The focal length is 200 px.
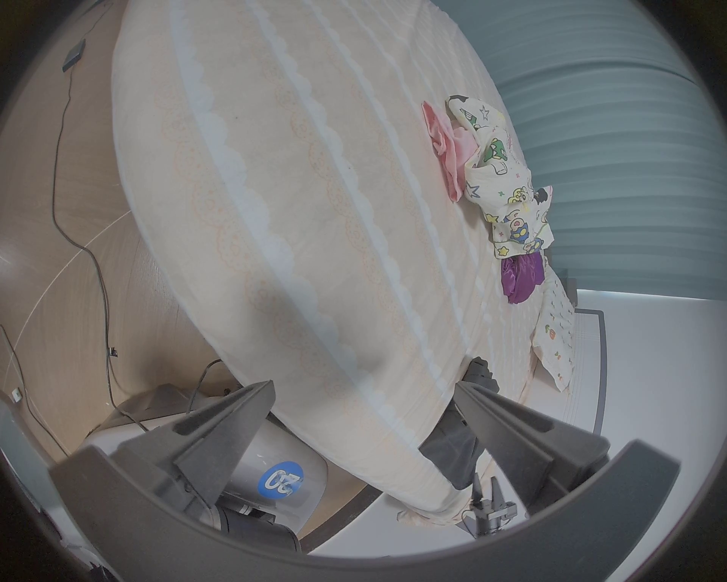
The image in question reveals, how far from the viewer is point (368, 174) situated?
148 millimetres

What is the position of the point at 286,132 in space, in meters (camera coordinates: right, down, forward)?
(-0.051, -0.106, 0.104)

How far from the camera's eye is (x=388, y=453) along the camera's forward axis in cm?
18.3

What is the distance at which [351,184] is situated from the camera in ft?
0.45

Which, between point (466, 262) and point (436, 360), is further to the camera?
point (466, 262)

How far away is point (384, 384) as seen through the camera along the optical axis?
16.9 cm

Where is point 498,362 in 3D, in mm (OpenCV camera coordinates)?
(318, 167, 387)

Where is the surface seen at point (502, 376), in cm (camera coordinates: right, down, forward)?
(38.0, 23.3, 43.6)

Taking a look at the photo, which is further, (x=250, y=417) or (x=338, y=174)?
(x=338, y=174)

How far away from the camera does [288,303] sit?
11.6 cm

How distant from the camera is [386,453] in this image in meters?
0.18

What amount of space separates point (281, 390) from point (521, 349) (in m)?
0.77

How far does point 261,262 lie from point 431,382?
0.719 ft

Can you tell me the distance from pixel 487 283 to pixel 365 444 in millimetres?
299

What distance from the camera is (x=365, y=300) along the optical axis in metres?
0.15

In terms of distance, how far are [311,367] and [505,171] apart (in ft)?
0.99

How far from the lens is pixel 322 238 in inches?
4.97

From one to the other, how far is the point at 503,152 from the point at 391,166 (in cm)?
18.8

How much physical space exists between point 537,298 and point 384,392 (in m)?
0.97

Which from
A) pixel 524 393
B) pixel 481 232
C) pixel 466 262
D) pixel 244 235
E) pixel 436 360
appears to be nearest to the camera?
pixel 244 235

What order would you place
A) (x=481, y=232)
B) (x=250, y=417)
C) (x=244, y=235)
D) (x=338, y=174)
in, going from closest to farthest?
(x=250, y=417), (x=244, y=235), (x=338, y=174), (x=481, y=232)

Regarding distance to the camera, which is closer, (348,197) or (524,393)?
(348,197)

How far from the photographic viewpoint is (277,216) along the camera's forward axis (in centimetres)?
10.7
